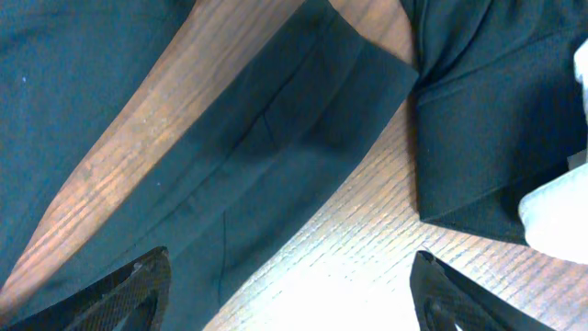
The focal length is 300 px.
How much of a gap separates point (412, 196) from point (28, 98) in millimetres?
276

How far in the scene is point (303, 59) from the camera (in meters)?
0.184

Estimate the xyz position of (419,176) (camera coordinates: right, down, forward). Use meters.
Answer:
(0.071, 0.007, 0.165)

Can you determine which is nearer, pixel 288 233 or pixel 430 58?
pixel 430 58

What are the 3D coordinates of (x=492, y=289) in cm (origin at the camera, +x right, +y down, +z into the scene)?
(11.5, 7.1, 16.9)

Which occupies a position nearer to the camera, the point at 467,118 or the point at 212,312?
the point at 467,118

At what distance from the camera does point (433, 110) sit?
0.156 metres

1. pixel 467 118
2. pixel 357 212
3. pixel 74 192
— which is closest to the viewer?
pixel 467 118

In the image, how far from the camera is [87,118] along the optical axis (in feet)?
0.687

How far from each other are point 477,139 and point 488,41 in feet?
0.161

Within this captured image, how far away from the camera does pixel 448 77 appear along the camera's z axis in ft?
0.500

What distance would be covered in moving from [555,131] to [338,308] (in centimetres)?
15.4

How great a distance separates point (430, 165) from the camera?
6.31 inches

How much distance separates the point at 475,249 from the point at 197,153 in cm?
17.9

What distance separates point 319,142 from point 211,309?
0.428ft

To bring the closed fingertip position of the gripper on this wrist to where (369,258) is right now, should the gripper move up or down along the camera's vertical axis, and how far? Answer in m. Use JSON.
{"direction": "down", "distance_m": 0.022}

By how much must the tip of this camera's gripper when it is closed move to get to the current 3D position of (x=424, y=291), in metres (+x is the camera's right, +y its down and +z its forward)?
(0.039, 0.002, -0.009)

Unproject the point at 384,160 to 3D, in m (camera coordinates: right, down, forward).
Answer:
(0.055, -0.002, 0.177)

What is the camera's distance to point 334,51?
181mm

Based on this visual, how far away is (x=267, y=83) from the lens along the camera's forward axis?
18.8 cm

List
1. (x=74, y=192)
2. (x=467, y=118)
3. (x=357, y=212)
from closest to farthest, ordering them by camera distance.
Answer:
(x=467, y=118), (x=357, y=212), (x=74, y=192)

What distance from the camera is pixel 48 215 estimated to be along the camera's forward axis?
0.216 metres

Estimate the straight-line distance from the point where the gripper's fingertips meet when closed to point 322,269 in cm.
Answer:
9.7

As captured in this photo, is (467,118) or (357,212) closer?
(467,118)

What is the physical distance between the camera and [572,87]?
0.151m

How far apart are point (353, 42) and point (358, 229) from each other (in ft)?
0.369

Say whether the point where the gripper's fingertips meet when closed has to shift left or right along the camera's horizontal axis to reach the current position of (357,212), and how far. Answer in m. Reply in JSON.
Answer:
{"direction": "right", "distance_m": 0.040}
